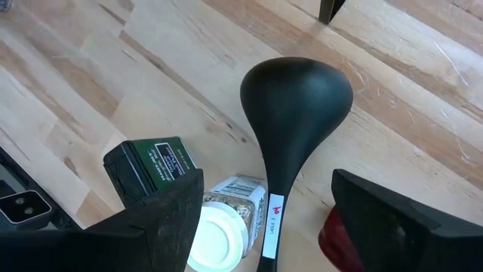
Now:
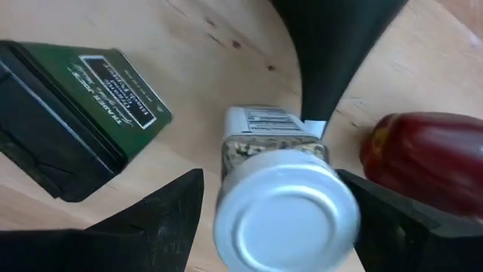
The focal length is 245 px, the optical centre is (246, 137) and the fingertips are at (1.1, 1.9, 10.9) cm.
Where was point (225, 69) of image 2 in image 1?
[235, 153]
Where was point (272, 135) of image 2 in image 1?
[228, 195]
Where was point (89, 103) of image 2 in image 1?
[151, 169]
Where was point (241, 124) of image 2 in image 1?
[220, 186]
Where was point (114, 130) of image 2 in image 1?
[159, 183]
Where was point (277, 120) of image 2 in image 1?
[244, 188]
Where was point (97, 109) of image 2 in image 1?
[154, 172]
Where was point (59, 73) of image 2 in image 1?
[142, 154]
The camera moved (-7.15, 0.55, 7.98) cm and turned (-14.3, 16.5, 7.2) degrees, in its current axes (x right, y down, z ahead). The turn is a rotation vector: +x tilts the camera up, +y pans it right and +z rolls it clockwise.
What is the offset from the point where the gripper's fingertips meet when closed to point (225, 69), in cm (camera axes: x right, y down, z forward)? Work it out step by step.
In image 1: (235, 153)
Lens distortion: small
Corrected for the turn = (235, 153) rotated by (14.3, -16.5, -7.2) degrees = (159, 96)
Shift in x = 159 - 225 = -66 px
Pixels from centre = 159 - 246 = -87 px
Depth = (focal length * move right - pixels from centre * move ahead) / shift = (245 * (-7.15) - (-87) * 7.98) / (-66) = (-1751.75 - (-694.26)) / (-66) = -1057.49 / (-66) = 16.0 cm
Right of the camera = (x - centre x) * depth / focal length = (225 - 246) * 16.0 / 245 = -1.4 cm
Down from the camera = (y - centre y) * depth / focal length = (69 - 137) * 16.0 / 245 = -4.4 cm
From the fingertips = (right, down, depth) - fingertips = (-1.4, -4.4, 16.0) - (1.1, 1.9, 10.9) = (-2.5, -6.3, 5.1) cm
Between the fingers? no
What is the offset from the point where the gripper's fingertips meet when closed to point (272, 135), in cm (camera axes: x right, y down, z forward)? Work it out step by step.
In image 1: (228, 195)
Lens distortion: small
Corrected for the turn = (228, 195) rotated by (14.3, -16.5, -7.2) degrees = (159, 141)
Shift in x = 159 - 272 = -113 px
Pixels from centre = 159 - 246 = -87 px
Depth = (focal length * move right - pixels from centre * move ahead) / shift = (245 * (-7.15) - (-87) * 7.98) / (-113) = (-1751.75 - (-694.26)) / (-113) = -1057.49 / (-113) = 9.4 cm
Right of the camera = (x - centre x) * depth / focal length = (272 - 246) * 9.4 / 245 = 1.0 cm
Down from the camera = (y - centre y) * depth / focal length = (135 - 137) * 9.4 / 245 = -0.1 cm
From the fingertips = (right, down, depth) - fingertips = (1.0, -0.1, 9.4) - (1.1, 1.9, 10.9) = (-0.1, -2.0, -1.5) cm
Between the fingers? no
